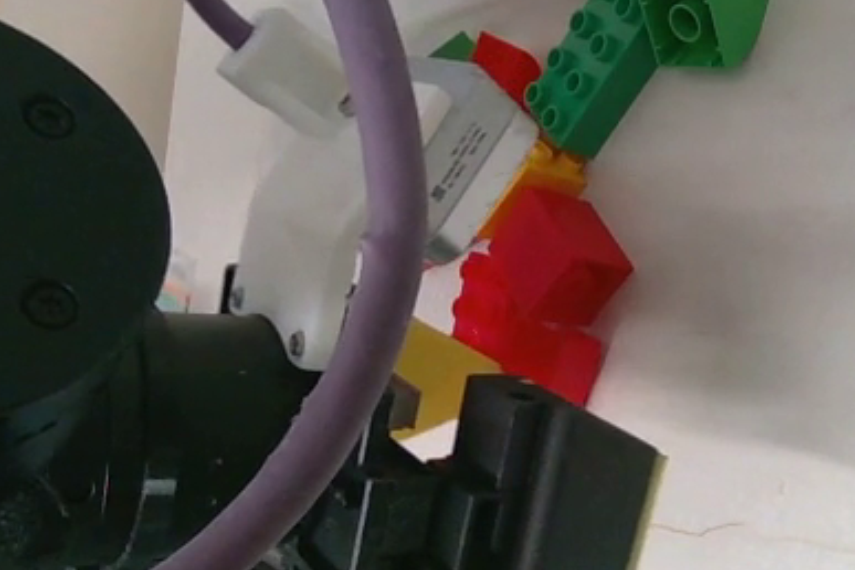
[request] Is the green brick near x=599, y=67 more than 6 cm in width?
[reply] No
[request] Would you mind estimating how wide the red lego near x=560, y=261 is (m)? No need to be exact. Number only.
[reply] 0.04
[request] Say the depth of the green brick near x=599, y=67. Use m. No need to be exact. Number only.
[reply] 0.31
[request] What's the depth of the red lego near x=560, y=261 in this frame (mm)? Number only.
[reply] 304
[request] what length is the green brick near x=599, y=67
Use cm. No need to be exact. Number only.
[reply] 6
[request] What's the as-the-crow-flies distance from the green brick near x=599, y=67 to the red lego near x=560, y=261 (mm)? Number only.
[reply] 74
